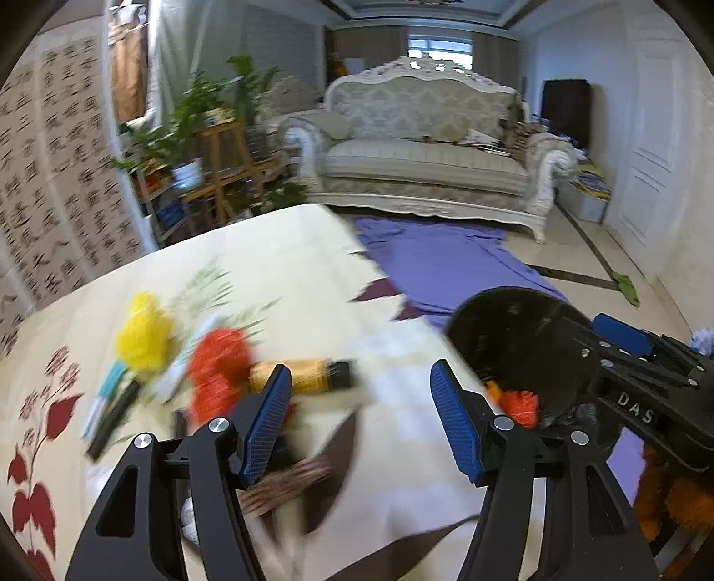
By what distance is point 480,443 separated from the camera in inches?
2.56

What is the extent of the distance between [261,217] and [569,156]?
5.780 feet

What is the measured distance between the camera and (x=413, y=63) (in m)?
1.699

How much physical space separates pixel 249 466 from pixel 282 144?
188.7 centimetres

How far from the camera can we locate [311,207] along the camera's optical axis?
0.441 m

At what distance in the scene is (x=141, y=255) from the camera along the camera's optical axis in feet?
3.172

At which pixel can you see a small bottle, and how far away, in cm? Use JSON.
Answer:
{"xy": [302, 376], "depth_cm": 17.7}

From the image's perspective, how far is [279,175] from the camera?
8.356ft

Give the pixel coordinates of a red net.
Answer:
(220, 358)

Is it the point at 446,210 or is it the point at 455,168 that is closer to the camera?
the point at 455,168

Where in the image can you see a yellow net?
[145,333]

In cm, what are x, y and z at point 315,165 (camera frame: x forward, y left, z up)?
(162.9, 26.0, 79.0)

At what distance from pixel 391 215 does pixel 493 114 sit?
46.73 inches

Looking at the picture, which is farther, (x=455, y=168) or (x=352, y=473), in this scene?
(x=455, y=168)

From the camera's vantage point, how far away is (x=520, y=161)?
4.557ft

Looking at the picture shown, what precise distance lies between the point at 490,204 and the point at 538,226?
1.188 feet

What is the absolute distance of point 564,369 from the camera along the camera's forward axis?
0.329 metres

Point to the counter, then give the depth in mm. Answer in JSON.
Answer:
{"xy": [275, 267], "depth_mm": 313}

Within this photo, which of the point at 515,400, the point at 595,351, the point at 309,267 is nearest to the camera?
the point at 595,351

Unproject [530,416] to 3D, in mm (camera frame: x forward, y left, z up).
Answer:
(321, -255, -182)

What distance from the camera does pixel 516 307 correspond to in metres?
0.371
